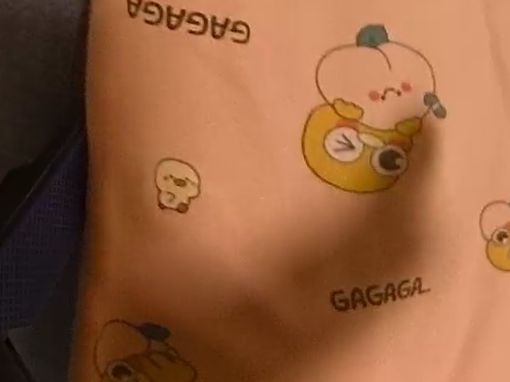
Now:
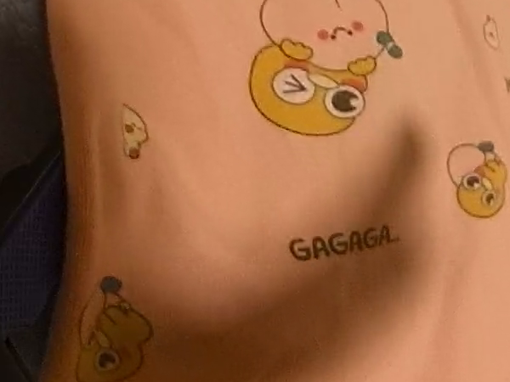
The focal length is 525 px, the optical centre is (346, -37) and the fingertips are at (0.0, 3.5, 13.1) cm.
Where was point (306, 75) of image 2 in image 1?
[356, 135]
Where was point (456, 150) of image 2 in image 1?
[488, 207]
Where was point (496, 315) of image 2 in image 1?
out of view
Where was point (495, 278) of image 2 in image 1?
out of view
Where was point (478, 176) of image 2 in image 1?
[508, 232]
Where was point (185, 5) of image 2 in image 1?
[245, 63]
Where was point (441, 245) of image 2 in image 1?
[467, 295]
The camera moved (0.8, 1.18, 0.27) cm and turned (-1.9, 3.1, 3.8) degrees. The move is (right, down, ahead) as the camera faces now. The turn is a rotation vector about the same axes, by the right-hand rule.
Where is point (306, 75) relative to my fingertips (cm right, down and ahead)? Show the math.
Match in image 1: (356, 135)
Lens distortion: too large to triangulate
Depth ≈ 12.9 cm
Right of the camera = (x - centre x) × depth / focal length = (306 - 346) × 12.9 / 525 = -1.0 cm
Down from the camera = (y - centre y) × depth / focal length = (75 - (-37)) × 12.9 / 525 = 2.8 cm
Offset = (right, down, depth) - fingertips = (-1.0, 2.8, 12.9) - (0.0, 3.5, 13.1) = (-1.0, -0.7, -0.2) cm
Between the fingers? yes
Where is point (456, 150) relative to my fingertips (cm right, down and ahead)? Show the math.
Match in image 1: (488, 207)
Lens distortion: too large to triangulate
Depth ≈ 15.0 cm
Right of the camera ≈ 3.3 cm
Down from the camera ≈ 5.7 cm
Offset = (right, down, depth) - fingertips = (3.3, 5.7, 15.0) - (0.0, 3.5, 13.1) = (3.3, 2.2, 1.9) cm
Between the fingers? no
